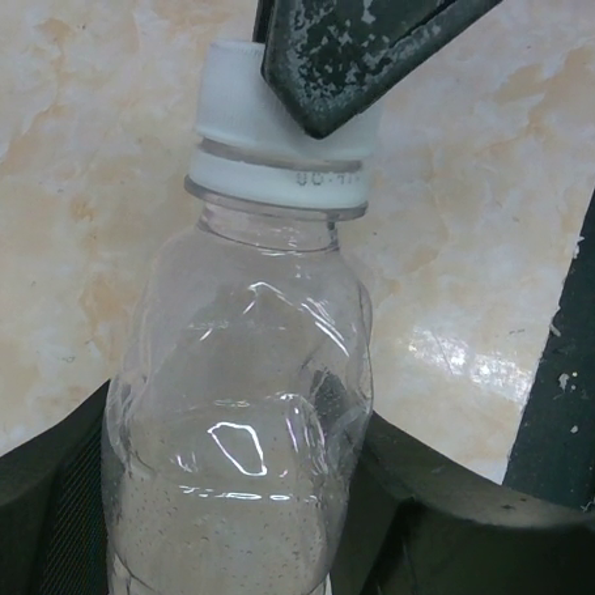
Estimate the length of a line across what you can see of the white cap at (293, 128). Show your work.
Actual span ~ 2.8 cm
Edge pixels: (197, 113), (375, 141)
Apparent span = sqrt((375 - 197)**2 + (141 - 113)**2) = 180 px
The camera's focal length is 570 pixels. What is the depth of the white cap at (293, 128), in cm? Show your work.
Depth = focal length * actual span / apparent span = 570 * 2.8 / 180 = 8.9 cm
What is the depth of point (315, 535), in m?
0.093
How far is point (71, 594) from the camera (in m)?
0.089
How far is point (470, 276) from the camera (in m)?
0.236
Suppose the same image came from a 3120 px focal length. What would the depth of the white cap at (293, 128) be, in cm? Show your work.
Depth = focal length * actual span / apparent span = 3120 * 2.8 / 180 = 48.5 cm
